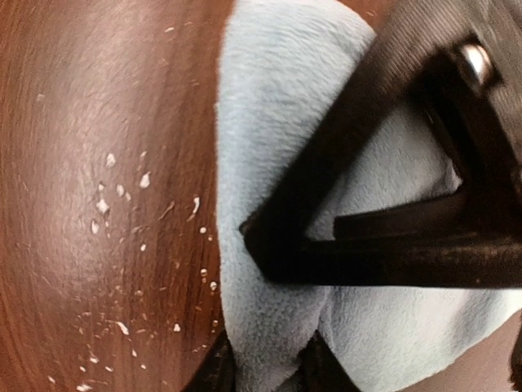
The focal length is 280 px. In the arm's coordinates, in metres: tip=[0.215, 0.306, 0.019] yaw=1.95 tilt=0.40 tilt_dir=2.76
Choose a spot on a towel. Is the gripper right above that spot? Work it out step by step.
Towel: at (290, 53)
Spot straight below the gripper: (269, 342)
Error right in the image ≈ 0.007 m
Error up in the image ≈ 0.097 m
Image right, in the arm's axes = (cos(yaw), sin(yaw)) = (cos(1.95), sin(1.95)) = (-0.370, 0.929)
Image up, in the arm's axes = (-sin(yaw), cos(yaw)) = (-0.929, -0.370)
Move = error right × image right + error up × image up = 0.007 × (-0.370, 0.929) + 0.097 × (-0.929, -0.370) = (-0.093, -0.029) m
Goal = tip + move = (0.215, 0.306) + (-0.093, -0.029) = (0.122, 0.277) m
Distance to move = √((-0.093)² + (-0.029)²) = 0.097 m
Lined up (within 0.02 m)? 0.097 ≥ 0.02, so no
